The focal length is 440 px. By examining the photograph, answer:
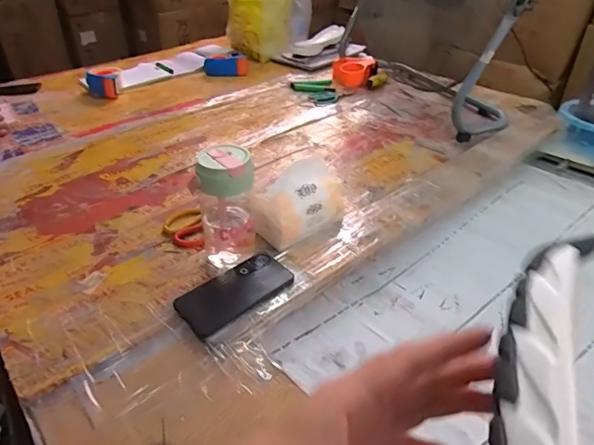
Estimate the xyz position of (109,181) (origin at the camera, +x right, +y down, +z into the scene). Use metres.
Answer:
(-0.401, -0.088, 0.902)

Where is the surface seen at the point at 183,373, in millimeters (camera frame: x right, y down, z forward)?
(-141, 187, 536)

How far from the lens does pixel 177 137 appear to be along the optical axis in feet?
3.571

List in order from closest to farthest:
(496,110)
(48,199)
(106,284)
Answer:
(106,284) → (48,199) → (496,110)

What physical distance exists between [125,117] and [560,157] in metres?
1.083

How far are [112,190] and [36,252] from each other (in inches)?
8.51

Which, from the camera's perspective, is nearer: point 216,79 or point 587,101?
point 587,101

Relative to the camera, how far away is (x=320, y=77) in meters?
1.442

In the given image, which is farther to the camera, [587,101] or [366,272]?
[587,101]

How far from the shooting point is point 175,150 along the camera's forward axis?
3.336 ft

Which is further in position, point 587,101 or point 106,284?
point 587,101

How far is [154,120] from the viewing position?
45.73 inches

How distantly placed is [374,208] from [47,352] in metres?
0.569

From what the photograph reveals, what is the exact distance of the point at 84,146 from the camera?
1.022m

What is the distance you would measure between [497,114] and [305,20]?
0.879 m

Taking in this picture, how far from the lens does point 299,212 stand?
70.8 centimetres

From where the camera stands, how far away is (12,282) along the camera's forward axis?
2.138ft

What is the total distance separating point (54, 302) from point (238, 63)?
1.087m

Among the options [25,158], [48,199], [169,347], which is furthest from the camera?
[25,158]

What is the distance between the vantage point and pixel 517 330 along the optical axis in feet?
0.545

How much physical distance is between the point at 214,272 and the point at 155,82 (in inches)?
38.84

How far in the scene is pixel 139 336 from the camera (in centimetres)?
57.7

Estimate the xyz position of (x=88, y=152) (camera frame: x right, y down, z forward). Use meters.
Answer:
(-0.497, -0.166, 1.001)
